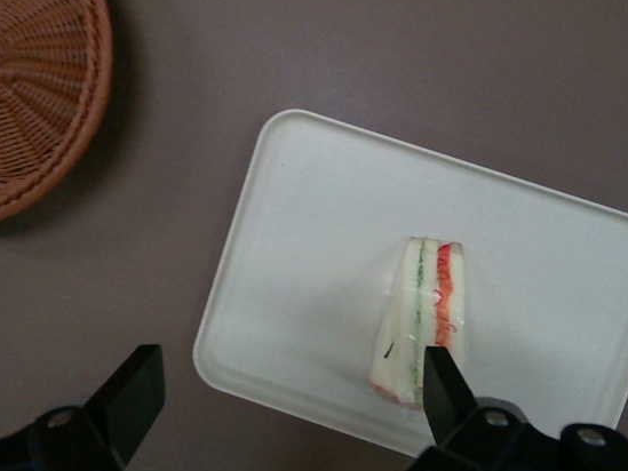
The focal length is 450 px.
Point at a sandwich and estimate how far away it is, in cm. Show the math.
Location: (424, 320)
Opposite edges: (403, 405), (448, 242)
Size in the image = sqrt((448 - 403)^2 + (405 - 242)^2) = 169 px
True size ≈ 14.5 cm
Distance = focal length * true size / size in the image = 450 * 14.5 / 169 = 38.6 cm
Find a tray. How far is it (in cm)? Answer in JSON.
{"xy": [317, 228], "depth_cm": 40.2}
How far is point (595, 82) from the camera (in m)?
0.384
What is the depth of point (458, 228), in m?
0.395
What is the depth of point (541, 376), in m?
0.394
